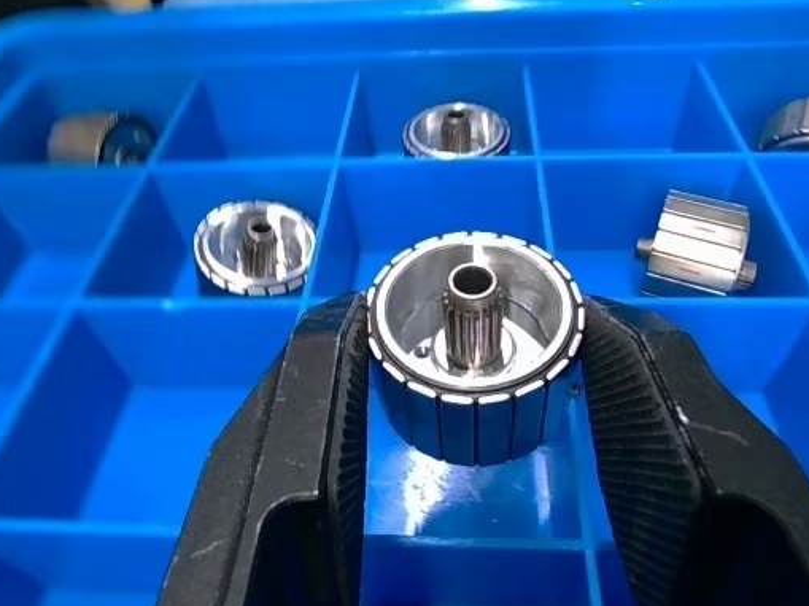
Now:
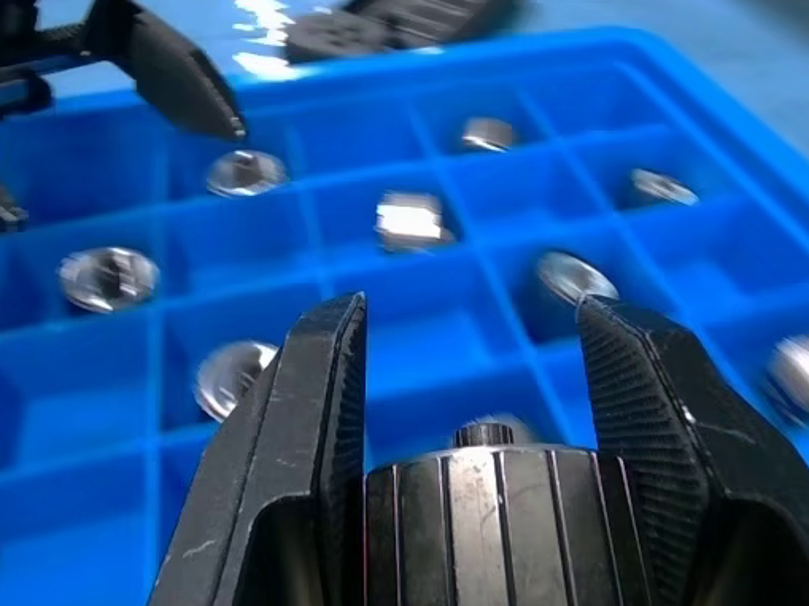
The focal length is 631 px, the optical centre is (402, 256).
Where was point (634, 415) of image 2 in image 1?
on the gripper
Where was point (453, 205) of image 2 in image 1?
[772, 227]
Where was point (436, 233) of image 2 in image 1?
[738, 267]
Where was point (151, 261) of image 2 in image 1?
[316, 231]
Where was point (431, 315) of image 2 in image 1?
hidden
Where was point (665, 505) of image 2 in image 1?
on the gripper
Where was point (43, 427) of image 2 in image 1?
[137, 430]
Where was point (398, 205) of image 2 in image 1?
[688, 214]
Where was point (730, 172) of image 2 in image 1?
out of view
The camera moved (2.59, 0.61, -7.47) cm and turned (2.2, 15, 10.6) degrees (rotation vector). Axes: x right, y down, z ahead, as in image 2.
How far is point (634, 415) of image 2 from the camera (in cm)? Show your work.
Same point in image 1: it moves with the camera, so can't triangulate
Depth by eye ≈ 7.7 cm
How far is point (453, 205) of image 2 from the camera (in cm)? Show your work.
Same point in image 1: (772, 227)
Lens distortion: small
Without the rotation = (772, 227) rotated by (-2.2, -15, -10.6) degrees = (568, 207)
Shift in x = 568 − 453 = 115 px
Pixels from centre = 568 − 402 = 166 px
Depth = (focal length × move right − pixels from centre × move ahead) ÷ shift = (631 × 2.59 − 166 × (-7.47)) ÷ 115 = (1634.29 − (-1240.02)) ÷ 115 = 2874.31 ÷ 115 = 25.0 cm
